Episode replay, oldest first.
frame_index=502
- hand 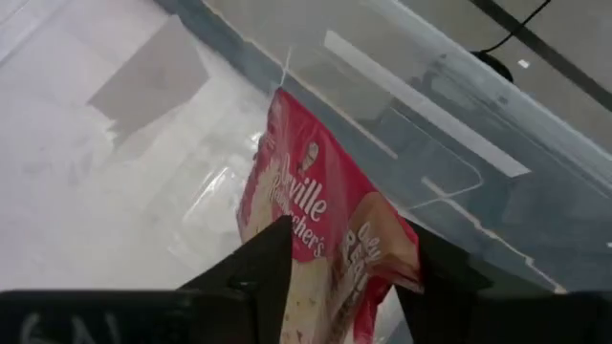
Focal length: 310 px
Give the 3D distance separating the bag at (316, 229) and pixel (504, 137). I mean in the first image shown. 8.1 centimeters
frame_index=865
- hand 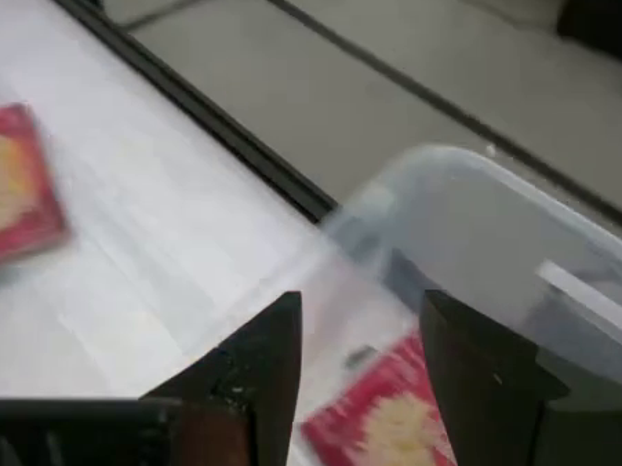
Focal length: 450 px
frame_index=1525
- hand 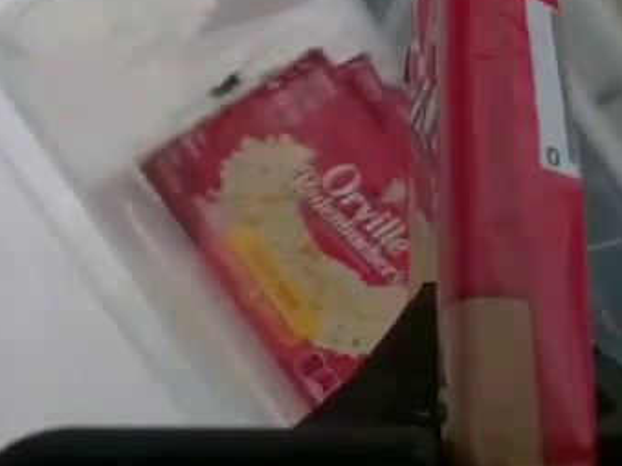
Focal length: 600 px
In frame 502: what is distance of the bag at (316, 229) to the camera 9.9 centimeters
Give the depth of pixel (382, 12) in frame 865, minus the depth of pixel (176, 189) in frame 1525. 158.5 centimeters
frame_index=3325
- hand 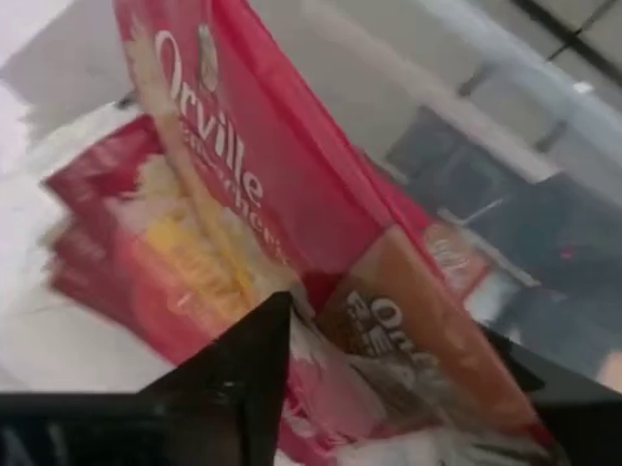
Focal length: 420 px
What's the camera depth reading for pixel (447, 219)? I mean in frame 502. 23.9 centimeters
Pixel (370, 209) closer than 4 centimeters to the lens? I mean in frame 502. no
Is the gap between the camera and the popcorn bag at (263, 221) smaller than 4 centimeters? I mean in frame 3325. no
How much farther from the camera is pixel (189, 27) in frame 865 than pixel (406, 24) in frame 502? 170.3 centimeters
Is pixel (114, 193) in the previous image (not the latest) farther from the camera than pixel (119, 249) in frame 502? yes
